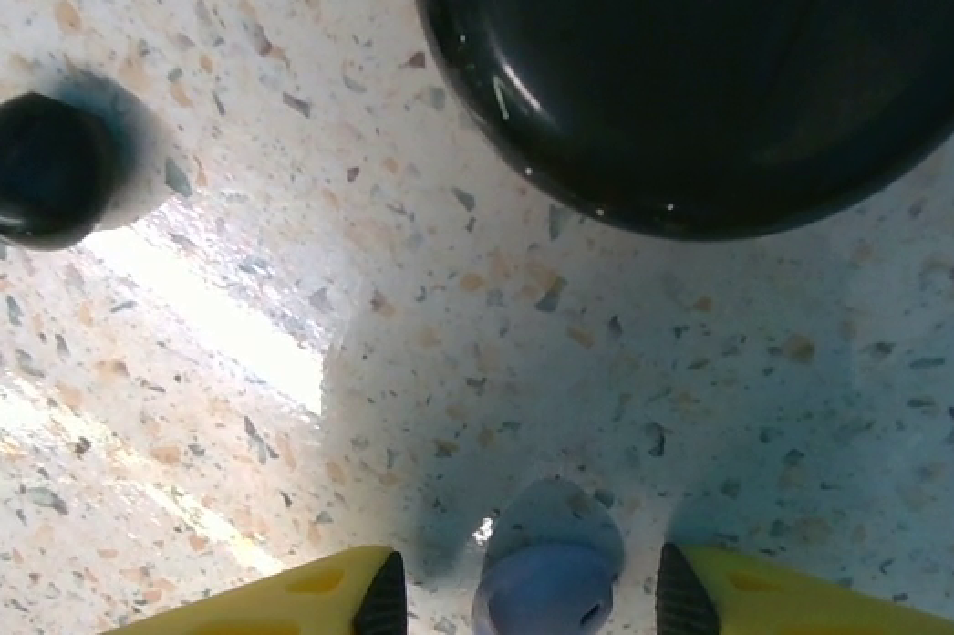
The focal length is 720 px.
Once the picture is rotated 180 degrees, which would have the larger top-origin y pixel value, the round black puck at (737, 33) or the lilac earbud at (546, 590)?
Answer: the round black puck
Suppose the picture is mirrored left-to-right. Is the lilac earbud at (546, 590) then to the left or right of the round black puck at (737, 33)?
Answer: right
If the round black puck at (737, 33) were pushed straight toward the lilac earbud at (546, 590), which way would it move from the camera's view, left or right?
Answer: left
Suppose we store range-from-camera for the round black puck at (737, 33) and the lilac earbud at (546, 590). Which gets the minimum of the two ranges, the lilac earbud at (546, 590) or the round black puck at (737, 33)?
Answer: the round black puck
